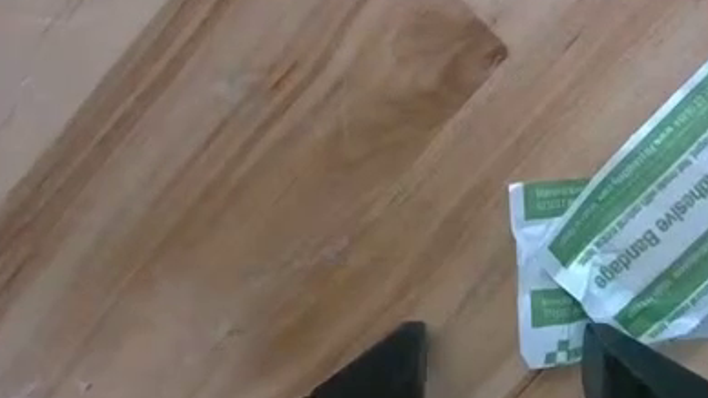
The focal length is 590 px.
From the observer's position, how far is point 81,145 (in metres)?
0.088

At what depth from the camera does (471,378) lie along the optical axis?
3.69 inches

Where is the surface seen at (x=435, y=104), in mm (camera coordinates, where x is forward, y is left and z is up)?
(85, -12, 13)

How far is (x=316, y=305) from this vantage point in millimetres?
92

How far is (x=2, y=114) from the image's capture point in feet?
0.286

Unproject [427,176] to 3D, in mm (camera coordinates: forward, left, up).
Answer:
(87, -11, 3)

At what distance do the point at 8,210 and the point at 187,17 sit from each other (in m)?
0.037

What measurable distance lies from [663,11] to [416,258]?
0.167 feet

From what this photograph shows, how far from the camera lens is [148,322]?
93 mm

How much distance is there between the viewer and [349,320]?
0.302 feet

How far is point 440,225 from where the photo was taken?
0.291ft

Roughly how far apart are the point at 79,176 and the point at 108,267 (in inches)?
0.53

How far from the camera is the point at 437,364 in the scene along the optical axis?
0.306ft

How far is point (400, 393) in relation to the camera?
0.246 ft

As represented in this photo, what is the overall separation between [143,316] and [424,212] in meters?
0.045

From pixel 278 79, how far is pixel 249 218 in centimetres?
2.0

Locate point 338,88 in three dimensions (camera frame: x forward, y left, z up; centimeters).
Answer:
(8.5, 0.2, 1.5)

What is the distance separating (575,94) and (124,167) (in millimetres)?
65
